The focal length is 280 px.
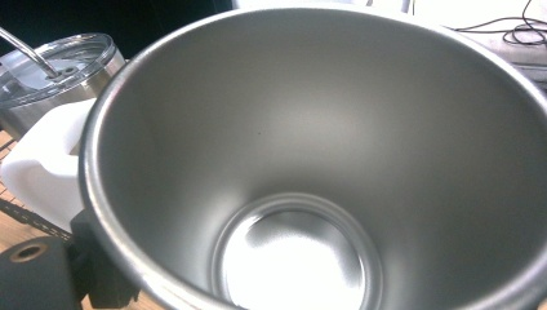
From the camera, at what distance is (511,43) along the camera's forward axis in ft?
5.222

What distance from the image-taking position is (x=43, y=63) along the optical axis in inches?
7.05

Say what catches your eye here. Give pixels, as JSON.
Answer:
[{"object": "steel cup", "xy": [310, 168]}, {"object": "white handle", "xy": [45, 168]}]

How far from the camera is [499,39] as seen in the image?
1.635 m

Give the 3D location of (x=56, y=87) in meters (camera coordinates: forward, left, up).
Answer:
(0.167, 0.130, 0.040)

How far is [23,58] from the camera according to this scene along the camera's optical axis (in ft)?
0.624

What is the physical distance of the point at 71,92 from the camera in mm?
166

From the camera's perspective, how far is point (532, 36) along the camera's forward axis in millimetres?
1581

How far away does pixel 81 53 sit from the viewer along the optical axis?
19.1 cm

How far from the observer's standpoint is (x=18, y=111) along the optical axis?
160mm
